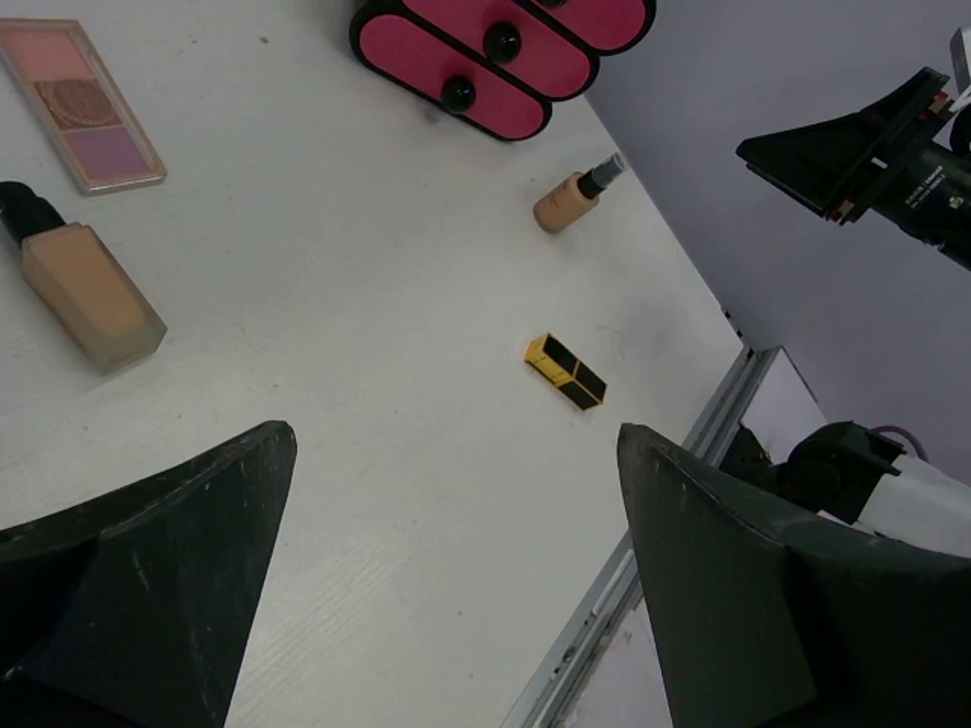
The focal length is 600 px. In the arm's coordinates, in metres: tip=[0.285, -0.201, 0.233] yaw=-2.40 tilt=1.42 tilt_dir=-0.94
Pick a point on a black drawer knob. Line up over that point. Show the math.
Black drawer knob: pixel (457, 91)
Where the gripper would land: (214, 562)
Error right in the image ≈ 0.100 m
Error up in the image ≈ 0.384 m
Image right, in the arm's axes = (cos(yaw), sin(yaw)) = (cos(-2.40), sin(-2.40)) = (-0.737, -0.675)
Image up, in the arm's axes = (-sin(yaw), cos(yaw)) = (0.675, -0.737)
Move = error right × image right + error up × image up = 0.100 × (-0.737, -0.675) + 0.384 × (0.675, -0.737) = (0.186, -0.351) m
Goal = tip + move = (0.285, -0.201) + (0.186, -0.351) = (0.471, -0.552) m
Length of the move = √(0.186² + (-0.351)²) = 0.397 m
Lined up to begin with (within 0.02 m)? 0.397 ≥ 0.02, so no
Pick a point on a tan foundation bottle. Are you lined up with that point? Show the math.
Tan foundation bottle: pixel (72, 272)
Where the gripper would land: (214, 562)
Error right in the image ≈ -0.101 m
Error up in the image ≈ 0.117 m
Image right, in the arm's axes = (cos(yaw), sin(yaw)) = (cos(-2.40), sin(-2.40)) = (-0.737, -0.675)
Image up, in the arm's axes = (-sin(yaw), cos(yaw)) = (0.675, -0.737)
Move = error right × image right + error up × image up = -0.101 × (-0.737, -0.675) + 0.117 × (0.675, -0.737) = (0.153, -0.018) m
Goal = tip + move = (0.285, -0.201) + (0.153, -0.018) = (0.438, -0.219) m
Length of the move = √(0.153² + (-0.018)²) = 0.154 m
Lined up (within 0.02 m)? 0.154 ≥ 0.02, so no
